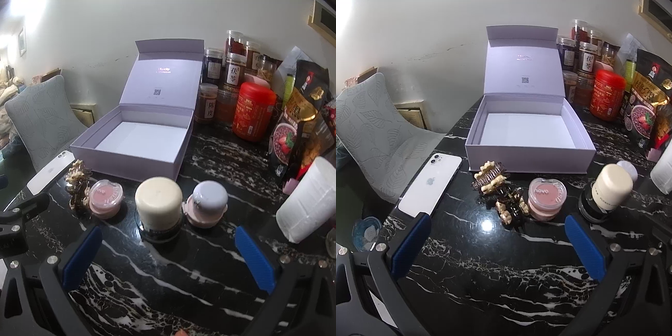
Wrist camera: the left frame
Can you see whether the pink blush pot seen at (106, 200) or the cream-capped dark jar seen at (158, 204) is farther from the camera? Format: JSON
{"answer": "pink blush pot"}
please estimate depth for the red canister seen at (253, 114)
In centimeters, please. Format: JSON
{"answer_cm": 33.7}
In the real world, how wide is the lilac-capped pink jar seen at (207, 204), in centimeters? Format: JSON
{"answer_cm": 7.2}
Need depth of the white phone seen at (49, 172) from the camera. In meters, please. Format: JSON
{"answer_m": 0.303}
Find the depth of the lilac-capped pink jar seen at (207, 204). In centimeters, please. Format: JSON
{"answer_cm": 20.1}
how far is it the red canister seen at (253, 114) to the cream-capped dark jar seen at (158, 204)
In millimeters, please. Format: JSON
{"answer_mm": 344}
